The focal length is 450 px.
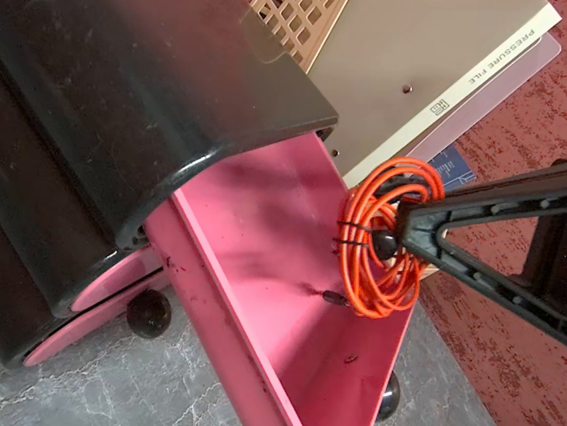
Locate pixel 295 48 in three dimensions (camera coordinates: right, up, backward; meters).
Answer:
(0.008, 0.177, -0.536)

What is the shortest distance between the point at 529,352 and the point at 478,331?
0.065 metres

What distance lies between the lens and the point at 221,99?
0.180 m

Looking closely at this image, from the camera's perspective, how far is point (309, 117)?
0.817 feet

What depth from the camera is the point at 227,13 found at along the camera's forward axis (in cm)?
25.2

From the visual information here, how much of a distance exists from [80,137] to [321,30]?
0.410 meters

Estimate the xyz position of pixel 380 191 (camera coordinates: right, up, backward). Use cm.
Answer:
(3.5, 0.8, -18.8)

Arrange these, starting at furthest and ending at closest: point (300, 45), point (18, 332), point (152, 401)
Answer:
point (300, 45) → point (152, 401) → point (18, 332)

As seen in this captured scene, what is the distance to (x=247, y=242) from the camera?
246mm

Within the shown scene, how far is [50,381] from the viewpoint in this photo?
0.244 metres

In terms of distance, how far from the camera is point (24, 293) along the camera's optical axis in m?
0.201

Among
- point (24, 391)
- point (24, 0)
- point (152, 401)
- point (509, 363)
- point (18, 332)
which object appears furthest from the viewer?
point (509, 363)

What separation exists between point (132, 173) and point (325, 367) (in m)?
0.145

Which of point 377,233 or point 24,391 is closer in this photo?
point 377,233

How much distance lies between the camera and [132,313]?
0.923 feet

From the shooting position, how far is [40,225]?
179 mm

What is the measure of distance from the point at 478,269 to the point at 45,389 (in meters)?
0.228

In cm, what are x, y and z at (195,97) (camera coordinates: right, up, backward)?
(-3.4, 4.0, -16.6)

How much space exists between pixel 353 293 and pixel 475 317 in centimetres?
67.4

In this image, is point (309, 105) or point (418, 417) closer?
point (309, 105)

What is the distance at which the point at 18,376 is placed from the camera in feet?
0.757

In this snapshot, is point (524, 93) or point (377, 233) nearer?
point (377, 233)

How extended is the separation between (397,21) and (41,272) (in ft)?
1.356
